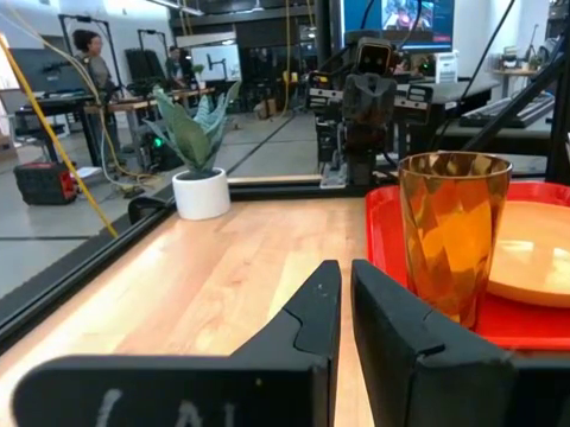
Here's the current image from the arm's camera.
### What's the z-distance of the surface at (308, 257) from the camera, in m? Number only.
0.529

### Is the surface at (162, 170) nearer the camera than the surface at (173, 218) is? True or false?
false

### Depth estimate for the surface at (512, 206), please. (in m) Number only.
0.526

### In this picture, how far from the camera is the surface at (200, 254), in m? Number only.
0.576

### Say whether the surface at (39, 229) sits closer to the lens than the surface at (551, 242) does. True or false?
false

